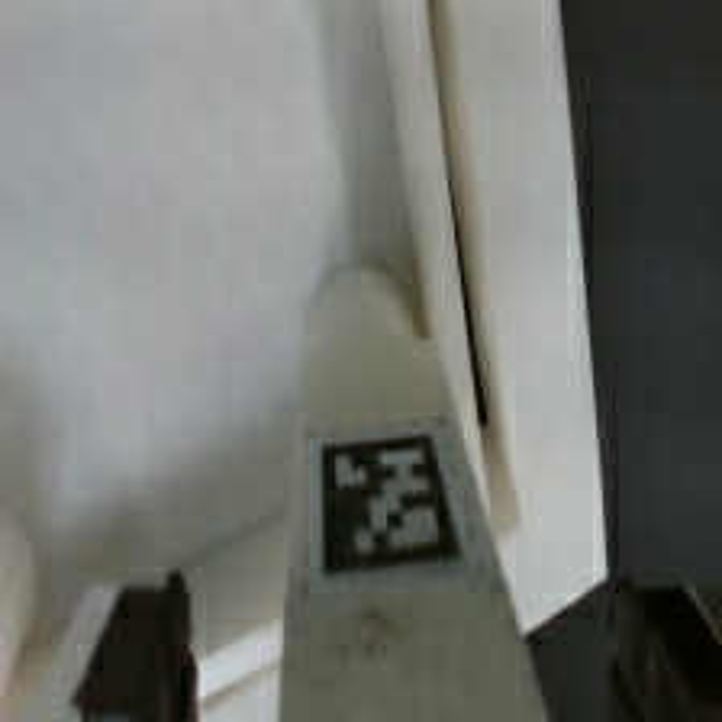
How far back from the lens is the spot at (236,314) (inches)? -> About 5.1 in from the camera.
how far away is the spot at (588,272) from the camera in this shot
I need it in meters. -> It's about 0.140 m away.
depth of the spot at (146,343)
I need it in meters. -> Roughly 0.131 m from the viewpoint.
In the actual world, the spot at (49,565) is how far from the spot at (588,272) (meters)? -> My estimate is 0.156 m.
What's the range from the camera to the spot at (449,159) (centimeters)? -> Somewhere near 10.5 cm.
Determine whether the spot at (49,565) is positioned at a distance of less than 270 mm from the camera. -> Yes.
